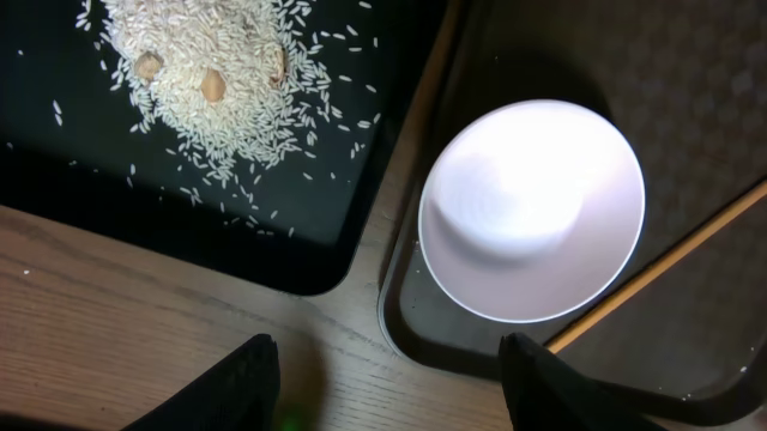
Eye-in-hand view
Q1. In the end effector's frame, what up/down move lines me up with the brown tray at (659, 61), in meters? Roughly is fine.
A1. The gripper should go 0.05 m up.

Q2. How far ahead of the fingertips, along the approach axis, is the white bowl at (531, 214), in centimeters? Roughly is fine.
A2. Roughly 15 cm.

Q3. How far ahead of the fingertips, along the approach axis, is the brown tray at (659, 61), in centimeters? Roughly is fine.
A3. Roughly 18 cm.

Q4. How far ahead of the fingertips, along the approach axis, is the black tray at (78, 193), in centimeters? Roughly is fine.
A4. Roughly 14 cm.

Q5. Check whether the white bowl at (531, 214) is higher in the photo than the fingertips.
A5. Yes.

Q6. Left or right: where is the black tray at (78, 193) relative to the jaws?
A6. Left, I think.

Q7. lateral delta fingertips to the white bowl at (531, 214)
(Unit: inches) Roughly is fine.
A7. 4 in right, more or less.

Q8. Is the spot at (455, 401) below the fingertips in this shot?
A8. Yes.

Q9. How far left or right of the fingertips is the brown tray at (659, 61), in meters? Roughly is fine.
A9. My estimate is 0.16 m right.

